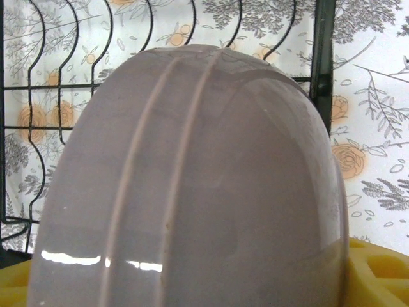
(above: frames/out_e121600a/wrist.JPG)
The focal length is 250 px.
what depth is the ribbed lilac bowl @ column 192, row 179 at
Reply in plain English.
Along the camera's viewing axis, the ribbed lilac bowl @ column 192, row 179 is 0.057 m out.
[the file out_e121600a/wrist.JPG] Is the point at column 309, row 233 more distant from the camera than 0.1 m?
nope
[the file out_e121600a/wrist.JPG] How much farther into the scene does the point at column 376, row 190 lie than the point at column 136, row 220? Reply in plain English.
Subtracting the depth of the point at column 136, row 220 from that of the point at column 376, row 190 gives 0.125 m.
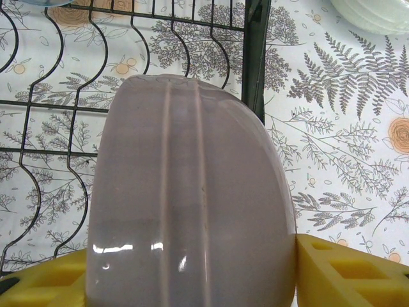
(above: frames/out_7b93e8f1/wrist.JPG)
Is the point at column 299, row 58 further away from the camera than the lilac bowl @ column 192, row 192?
yep
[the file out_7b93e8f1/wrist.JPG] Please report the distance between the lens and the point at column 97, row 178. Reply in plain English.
The distance from the camera to the point at column 97, row 178 comes out to 0.064 m.
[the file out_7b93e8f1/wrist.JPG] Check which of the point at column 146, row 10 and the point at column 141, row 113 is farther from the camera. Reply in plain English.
Of the pair the point at column 146, row 10 and the point at column 141, row 113, the one farther out is the point at column 146, row 10.
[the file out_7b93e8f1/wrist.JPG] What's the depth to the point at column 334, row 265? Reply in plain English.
The point at column 334, row 265 has a depth from the camera of 0.069 m.
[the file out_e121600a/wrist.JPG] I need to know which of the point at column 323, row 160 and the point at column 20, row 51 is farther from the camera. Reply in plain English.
Of the two, the point at column 323, row 160 and the point at column 20, row 51, the farther is the point at column 20, row 51.
